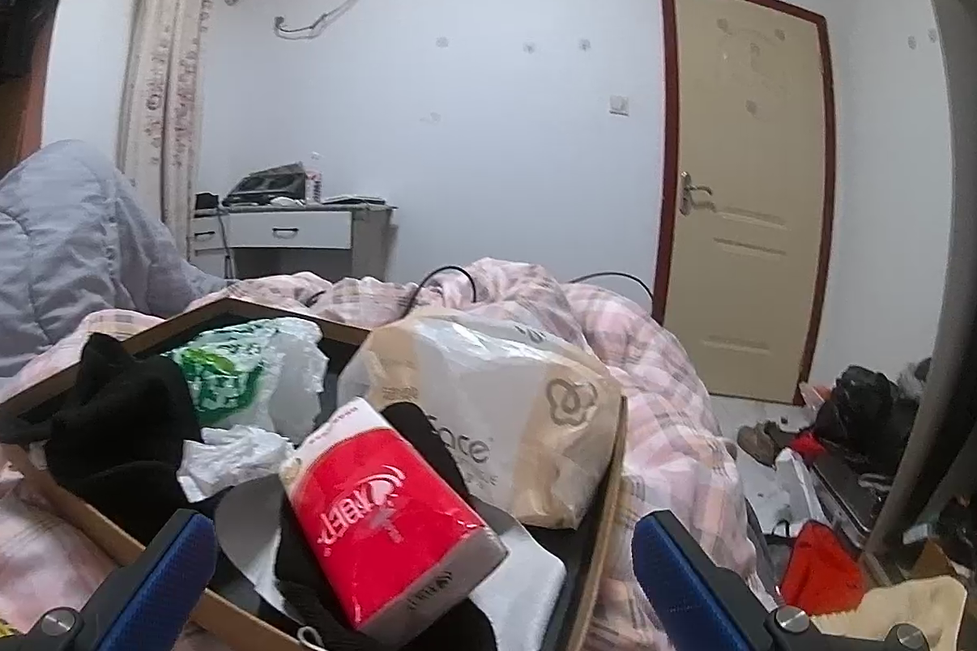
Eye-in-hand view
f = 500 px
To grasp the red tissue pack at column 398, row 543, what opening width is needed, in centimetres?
4.9
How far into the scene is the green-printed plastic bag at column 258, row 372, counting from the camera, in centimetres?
24.8
